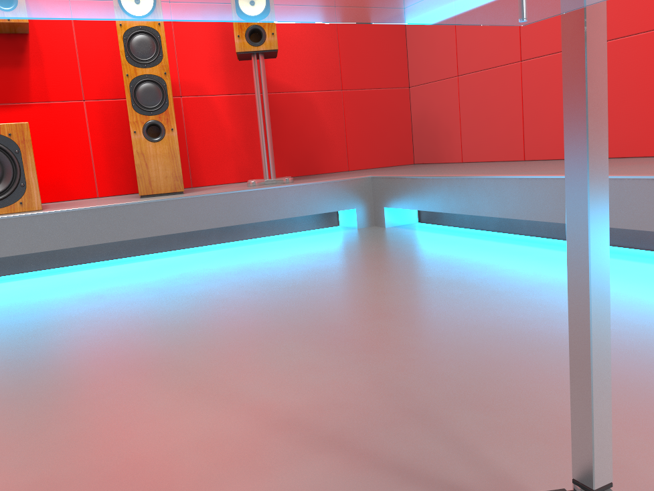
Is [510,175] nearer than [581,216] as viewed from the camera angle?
No

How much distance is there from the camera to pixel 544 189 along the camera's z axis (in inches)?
76.4

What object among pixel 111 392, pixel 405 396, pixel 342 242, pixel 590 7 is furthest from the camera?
pixel 342 242

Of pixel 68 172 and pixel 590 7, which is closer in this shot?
pixel 590 7

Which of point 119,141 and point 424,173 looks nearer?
point 424,173

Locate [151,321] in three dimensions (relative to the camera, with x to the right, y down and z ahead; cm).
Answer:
(-45, 19, 153)

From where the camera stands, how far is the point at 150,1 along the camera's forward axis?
298 millimetres

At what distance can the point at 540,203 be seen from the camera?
196 centimetres

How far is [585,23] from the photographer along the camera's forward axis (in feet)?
1.53

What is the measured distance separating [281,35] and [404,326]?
8.59 feet

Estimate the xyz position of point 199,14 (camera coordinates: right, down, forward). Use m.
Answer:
(-0.07, -0.13, 0.33)

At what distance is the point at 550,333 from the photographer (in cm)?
118

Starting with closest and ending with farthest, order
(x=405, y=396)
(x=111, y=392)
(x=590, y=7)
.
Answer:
(x=590, y=7), (x=405, y=396), (x=111, y=392)

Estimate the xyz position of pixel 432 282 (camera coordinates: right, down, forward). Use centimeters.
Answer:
(30, 10, 168)

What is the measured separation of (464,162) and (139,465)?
302 cm

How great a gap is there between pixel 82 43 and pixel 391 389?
2.75 meters

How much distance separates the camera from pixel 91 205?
2.46m

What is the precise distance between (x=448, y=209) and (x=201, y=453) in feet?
5.84

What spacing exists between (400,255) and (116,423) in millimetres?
1356

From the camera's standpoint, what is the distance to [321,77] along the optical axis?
3604mm

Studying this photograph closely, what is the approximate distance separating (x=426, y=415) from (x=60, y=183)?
2.70 metres

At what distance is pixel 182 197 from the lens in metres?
2.52

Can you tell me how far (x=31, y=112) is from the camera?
2938mm
